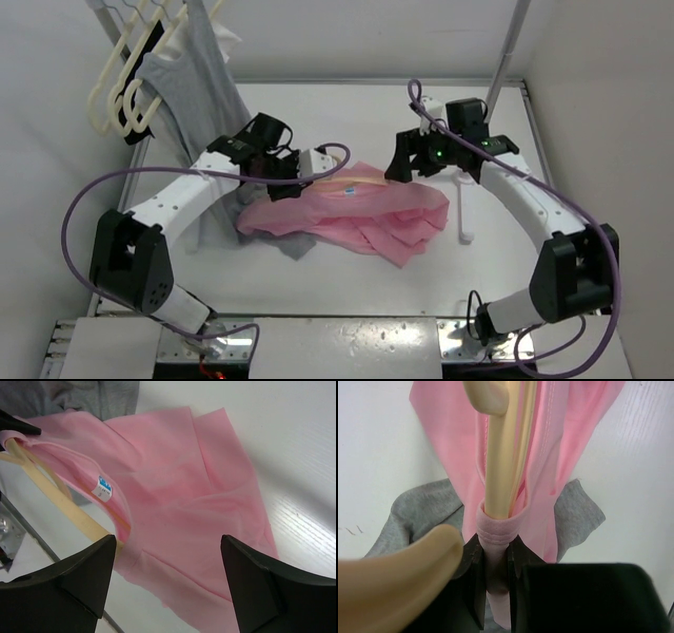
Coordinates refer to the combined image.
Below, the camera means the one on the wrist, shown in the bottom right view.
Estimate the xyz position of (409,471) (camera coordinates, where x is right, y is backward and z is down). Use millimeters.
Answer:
(-134, -278, -48)

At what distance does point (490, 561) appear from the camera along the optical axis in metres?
0.106

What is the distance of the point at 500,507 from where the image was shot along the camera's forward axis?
0.097 m

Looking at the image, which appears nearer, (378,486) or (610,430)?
(610,430)

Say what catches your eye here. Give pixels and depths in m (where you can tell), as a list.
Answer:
- hanger [503, 459]
- t-shirt [572, 431]: 0.238 m

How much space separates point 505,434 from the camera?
8.6cm

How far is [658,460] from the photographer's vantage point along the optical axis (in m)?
0.236

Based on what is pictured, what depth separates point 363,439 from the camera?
275 mm

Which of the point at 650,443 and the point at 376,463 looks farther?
the point at 376,463

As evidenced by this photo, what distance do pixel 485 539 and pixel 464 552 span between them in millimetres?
12

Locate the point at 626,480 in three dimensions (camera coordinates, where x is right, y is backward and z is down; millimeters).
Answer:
(142, -246, -32)

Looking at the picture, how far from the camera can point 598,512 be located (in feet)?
0.800

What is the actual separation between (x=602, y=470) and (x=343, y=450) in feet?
1.131

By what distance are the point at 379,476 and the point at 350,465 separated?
0.150ft

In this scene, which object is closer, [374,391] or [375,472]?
[374,391]

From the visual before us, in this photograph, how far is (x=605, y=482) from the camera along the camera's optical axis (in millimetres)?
249

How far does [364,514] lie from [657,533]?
405 mm

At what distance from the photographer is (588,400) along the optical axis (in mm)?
229
